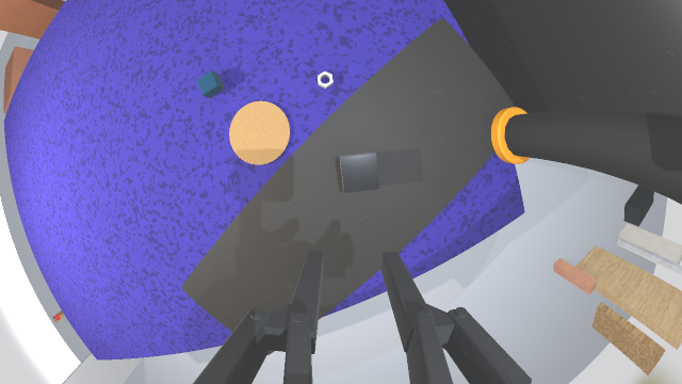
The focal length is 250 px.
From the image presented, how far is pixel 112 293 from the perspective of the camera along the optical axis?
356mm

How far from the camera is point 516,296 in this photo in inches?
48.47

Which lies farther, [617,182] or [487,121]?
[617,182]

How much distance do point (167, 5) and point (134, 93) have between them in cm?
16.4

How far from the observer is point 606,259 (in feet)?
3.37

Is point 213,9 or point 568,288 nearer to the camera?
point 213,9

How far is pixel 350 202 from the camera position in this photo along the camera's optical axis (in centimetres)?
33.3

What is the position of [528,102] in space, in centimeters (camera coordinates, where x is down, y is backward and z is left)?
(-23.6, -48.9, -49.7)

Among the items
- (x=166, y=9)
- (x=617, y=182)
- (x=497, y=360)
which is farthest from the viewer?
(x=617, y=182)

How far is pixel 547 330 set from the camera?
135.1 cm

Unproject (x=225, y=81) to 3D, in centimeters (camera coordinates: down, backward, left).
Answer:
(-15.5, -29.5, 16.3)

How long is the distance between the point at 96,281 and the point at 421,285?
1324 mm

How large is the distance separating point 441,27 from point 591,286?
5.487ft

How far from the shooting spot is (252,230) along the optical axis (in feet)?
1.10

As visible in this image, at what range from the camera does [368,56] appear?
0.30 metres

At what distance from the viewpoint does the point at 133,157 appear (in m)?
0.31

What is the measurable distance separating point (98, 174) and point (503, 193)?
2.412 feet
